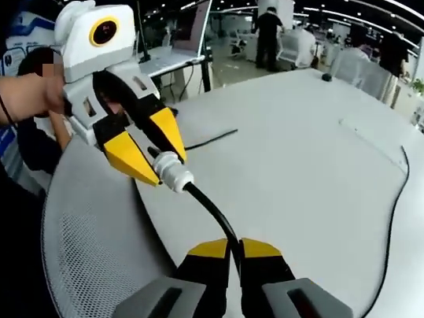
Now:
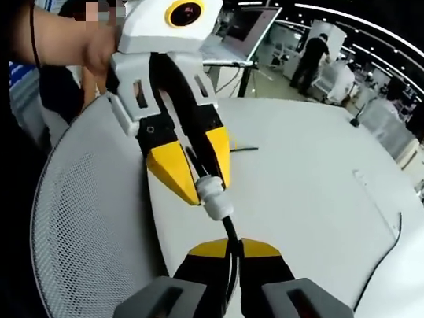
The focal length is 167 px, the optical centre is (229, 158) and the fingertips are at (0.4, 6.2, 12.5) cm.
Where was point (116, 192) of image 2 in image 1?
[113, 216]
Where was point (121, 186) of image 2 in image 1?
[117, 210]
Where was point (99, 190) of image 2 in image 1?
[98, 219]
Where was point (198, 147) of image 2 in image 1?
[149, 133]
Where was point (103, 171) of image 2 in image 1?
[97, 201]
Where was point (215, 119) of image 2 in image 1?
[157, 104]
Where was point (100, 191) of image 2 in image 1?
[99, 219]
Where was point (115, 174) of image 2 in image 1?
[108, 200]
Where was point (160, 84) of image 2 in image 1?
[107, 96]
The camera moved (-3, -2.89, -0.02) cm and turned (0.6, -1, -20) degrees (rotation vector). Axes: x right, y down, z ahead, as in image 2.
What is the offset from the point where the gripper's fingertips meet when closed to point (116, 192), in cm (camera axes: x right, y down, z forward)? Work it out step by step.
Same point in image 1: (113, 216)
Lens distortion: too large to triangulate
Depth ≈ 22.6 cm
Right of the camera ≈ -18.7 cm
Down from the camera ≈ 5.6 cm
Offset = (right, down, depth) - fingertips = (-18.7, 5.6, 22.6) - (0.4, 6.2, 12.5) = (-19.1, -0.6, 10.1) cm
Would the fingertips close on that exact spot? no
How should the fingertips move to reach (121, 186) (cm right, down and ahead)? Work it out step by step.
Same point in image 1: (117, 210)
Lens distortion: too large to triangulate
Depth ≈ 24.5 cm
Right of the camera ≈ -18.8 cm
Down from the camera ≈ 4.9 cm
Offset = (right, down, depth) - fingertips = (-18.8, 4.9, 24.5) - (0.4, 6.2, 12.5) = (-19.2, -1.3, 12.0) cm
Would the fingertips close on that exact spot? no
